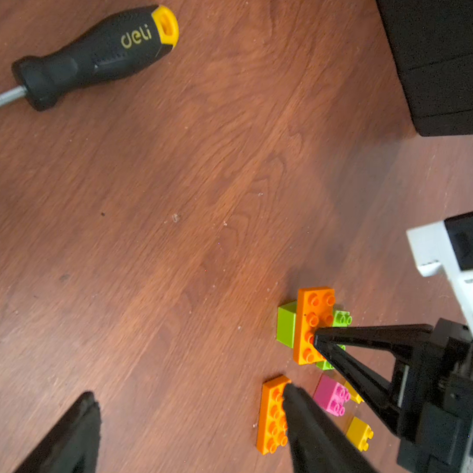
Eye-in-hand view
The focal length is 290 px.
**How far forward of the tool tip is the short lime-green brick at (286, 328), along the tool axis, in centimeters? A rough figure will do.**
14 cm

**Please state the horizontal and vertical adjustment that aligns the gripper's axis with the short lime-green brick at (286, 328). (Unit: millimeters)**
right 85 mm, then down 109 mm

